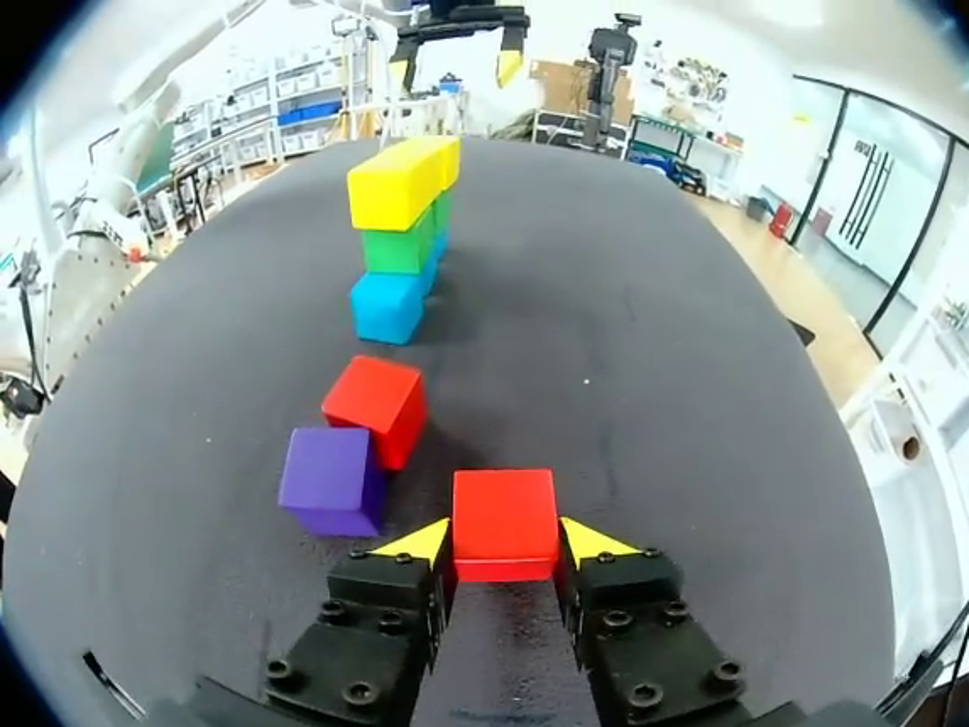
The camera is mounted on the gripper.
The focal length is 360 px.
the small red plastic cube at (504, 528) width, estimated: 3.0 centimeters
